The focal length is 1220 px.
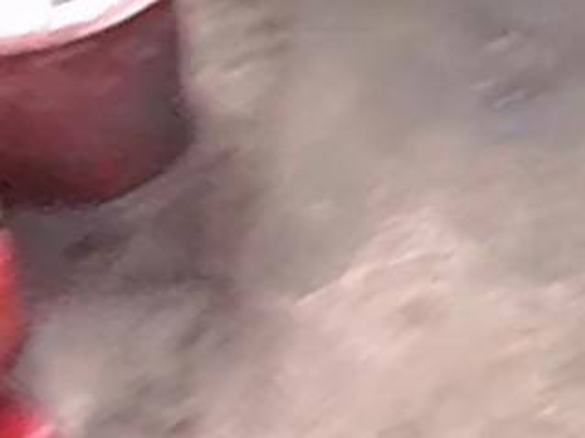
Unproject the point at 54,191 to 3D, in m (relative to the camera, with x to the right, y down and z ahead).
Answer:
(-0.213, -0.026, 1.128)

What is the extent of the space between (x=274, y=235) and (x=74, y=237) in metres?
0.210

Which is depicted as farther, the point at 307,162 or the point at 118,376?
the point at 307,162

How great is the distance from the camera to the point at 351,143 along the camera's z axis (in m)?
1.311

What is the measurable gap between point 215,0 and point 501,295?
464 millimetres

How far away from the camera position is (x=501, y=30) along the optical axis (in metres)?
1.412

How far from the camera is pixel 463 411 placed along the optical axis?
105.0 cm

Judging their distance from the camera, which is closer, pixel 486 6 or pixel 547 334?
pixel 547 334

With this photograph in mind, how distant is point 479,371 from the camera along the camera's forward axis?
1.075 m

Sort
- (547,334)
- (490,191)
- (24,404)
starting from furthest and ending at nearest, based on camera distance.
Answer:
1. (490,191)
2. (547,334)
3. (24,404)

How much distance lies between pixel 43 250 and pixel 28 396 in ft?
0.527

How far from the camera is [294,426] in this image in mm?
1032

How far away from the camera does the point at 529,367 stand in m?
1.078

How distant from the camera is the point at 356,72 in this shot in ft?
4.482

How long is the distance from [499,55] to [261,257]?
15.23 inches

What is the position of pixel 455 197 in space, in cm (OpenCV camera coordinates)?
(16.8, -2.2, 124.5)

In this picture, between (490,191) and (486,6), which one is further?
(486,6)

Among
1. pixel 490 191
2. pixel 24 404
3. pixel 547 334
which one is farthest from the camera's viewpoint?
pixel 490 191

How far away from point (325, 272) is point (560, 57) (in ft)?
1.369

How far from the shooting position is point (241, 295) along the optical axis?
1.106m

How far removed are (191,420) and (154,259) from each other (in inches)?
6.88

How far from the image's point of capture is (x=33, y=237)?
1.109 m

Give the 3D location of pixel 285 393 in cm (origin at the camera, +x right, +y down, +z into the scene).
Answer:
(-0.5, 14.8, 105.3)
